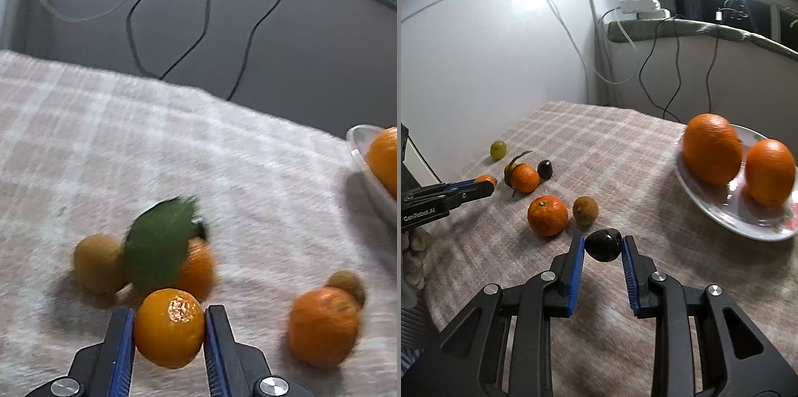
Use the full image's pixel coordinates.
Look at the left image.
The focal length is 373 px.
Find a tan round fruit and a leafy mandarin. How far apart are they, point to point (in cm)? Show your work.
Tan round fruit: at (99, 261), depth ≈ 15.9 cm
Leafy mandarin: at (194, 268), depth ≈ 16.0 cm
Gap in the image plane ≈ 4.1 cm
Depth gap = 16.0 - 15.9 = 0.1 cm
Straight-line distance = √(gap in the image plane² + depth gap²) = √(4.1² + 0.1²) = 4.1 cm
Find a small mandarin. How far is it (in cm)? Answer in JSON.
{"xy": [169, 329], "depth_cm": 10.8}
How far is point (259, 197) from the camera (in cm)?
25.6
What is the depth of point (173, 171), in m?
0.25
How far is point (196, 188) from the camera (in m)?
0.24
